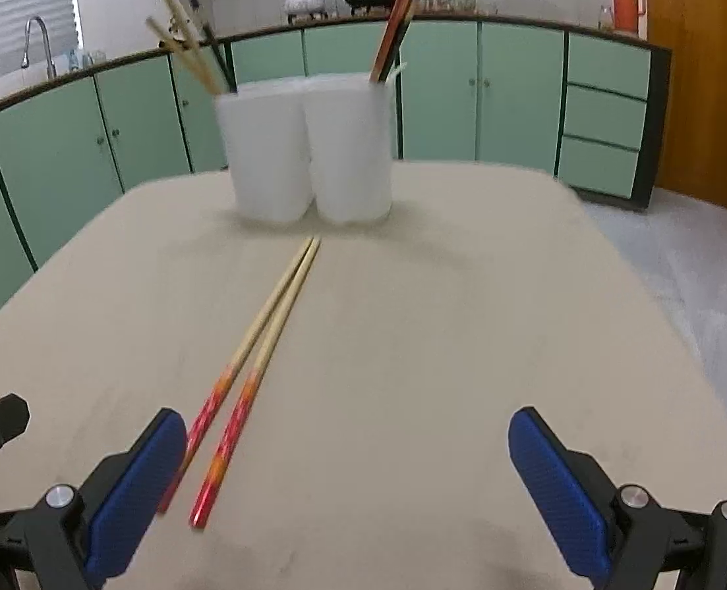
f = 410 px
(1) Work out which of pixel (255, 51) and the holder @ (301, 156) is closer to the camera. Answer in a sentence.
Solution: Of pixel (255, 51) and the holder @ (301, 156), the shallower in depth is the holder @ (301, 156).
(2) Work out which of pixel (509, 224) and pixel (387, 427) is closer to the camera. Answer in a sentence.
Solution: Of pixel (509, 224) and pixel (387, 427), the shallower in depth is pixel (387, 427).
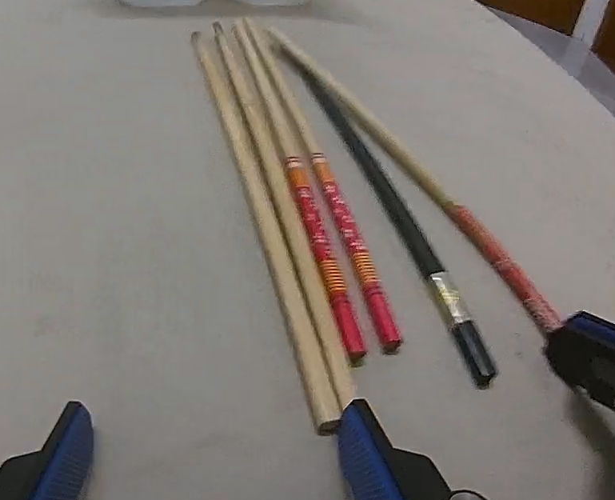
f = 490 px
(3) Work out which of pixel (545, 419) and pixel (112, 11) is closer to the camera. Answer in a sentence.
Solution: Of pixel (545, 419) and pixel (112, 11), the shallower in depth is pixel (545, 419).
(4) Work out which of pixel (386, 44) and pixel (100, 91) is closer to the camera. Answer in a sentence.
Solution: Of pixel (386, 44) and pixel (100, 91), the shallower in depth is pixel (100, 91).
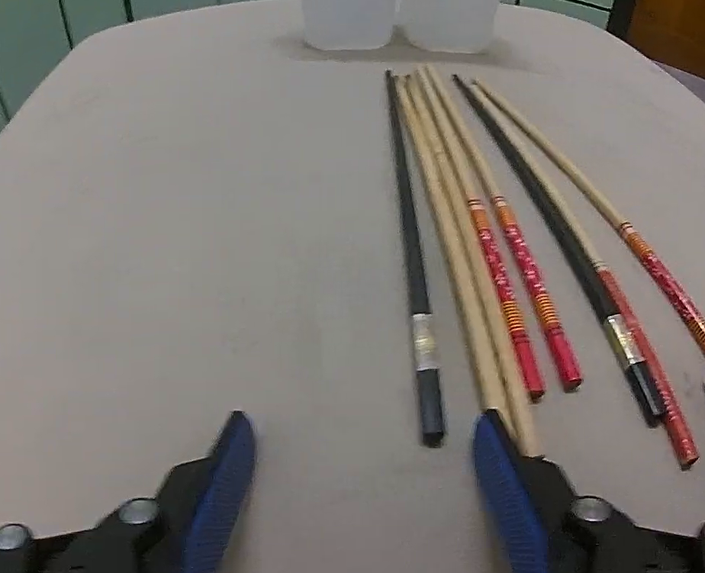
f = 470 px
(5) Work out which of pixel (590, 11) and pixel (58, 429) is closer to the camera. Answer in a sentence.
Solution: Of pixel (590, 11) and pixel (58, 429), the shallower in depth is pixel (58, 429).
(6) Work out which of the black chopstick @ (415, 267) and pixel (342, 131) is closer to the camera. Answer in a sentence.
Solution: Of the black chopstick @ (415, 267) and pixel (342, 131), the shallower in depth is the black chopstick @ (415, 267).
